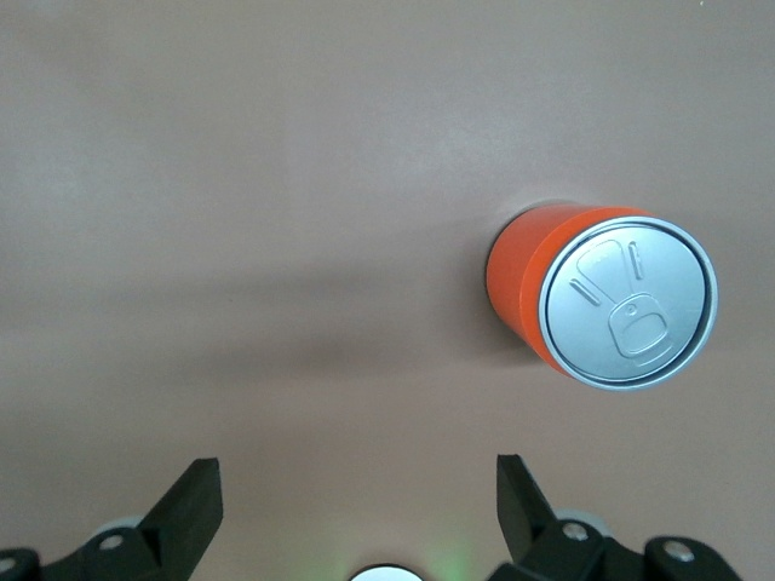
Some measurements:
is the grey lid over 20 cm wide No
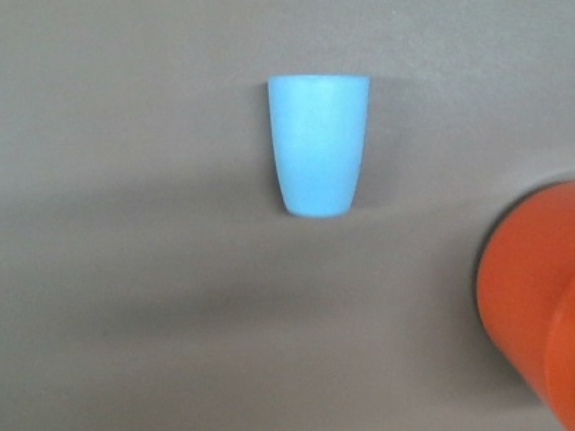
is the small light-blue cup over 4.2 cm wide Yes
